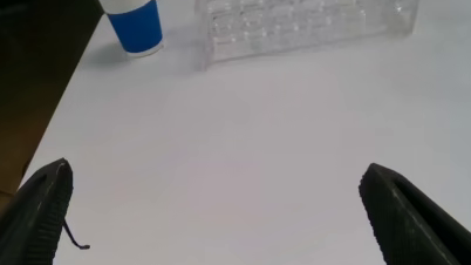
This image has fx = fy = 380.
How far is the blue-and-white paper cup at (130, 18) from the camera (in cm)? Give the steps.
Actual size: about 6.2 cm
Opposite edges: (113, 26), (156, 8)
Size in the image = sqrt((156 - 113)^2 + (26 - 8)^2) = 47 px
Depth = focal length * actual size / size in the image = 380 * 6.2 / 47 = 50.1 cm
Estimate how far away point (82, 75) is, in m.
0.542
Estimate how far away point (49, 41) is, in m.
2.518
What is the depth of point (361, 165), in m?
0.323
